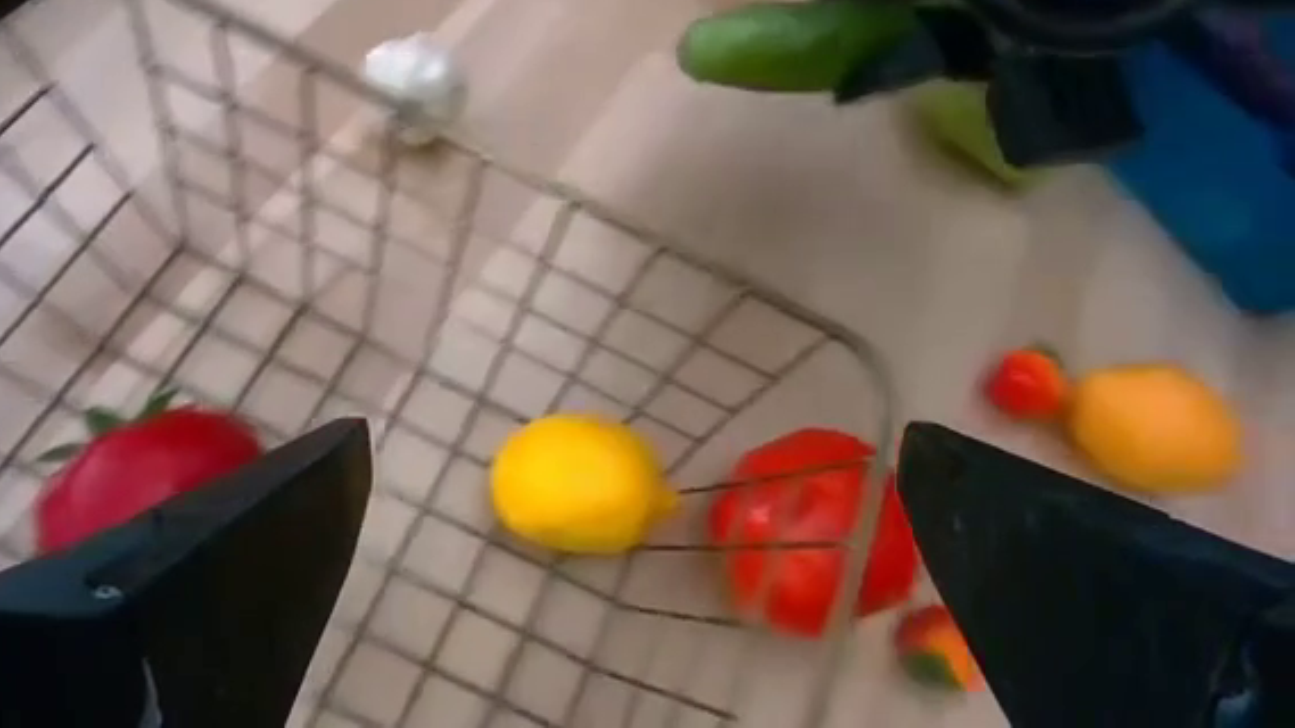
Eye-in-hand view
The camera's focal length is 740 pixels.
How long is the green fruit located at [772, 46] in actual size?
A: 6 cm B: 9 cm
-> B
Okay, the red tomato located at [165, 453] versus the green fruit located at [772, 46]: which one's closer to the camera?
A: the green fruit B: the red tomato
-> B
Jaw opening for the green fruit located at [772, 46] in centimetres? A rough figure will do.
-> 3 cm
